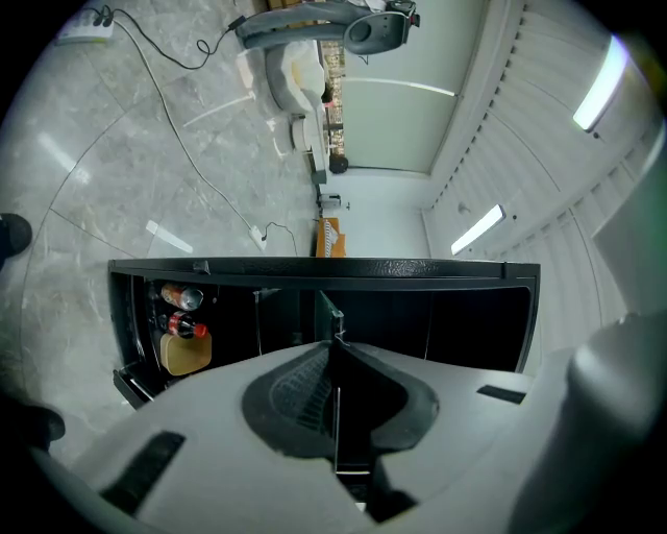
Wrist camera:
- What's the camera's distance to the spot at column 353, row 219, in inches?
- About 144.1in.
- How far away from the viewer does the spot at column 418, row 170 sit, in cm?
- About 288.1cm.
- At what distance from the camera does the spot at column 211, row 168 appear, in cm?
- About 65.7cm.
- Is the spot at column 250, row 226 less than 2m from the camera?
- Yes.
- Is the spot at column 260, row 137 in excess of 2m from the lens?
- No.
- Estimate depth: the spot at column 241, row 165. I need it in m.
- About 0.910m.
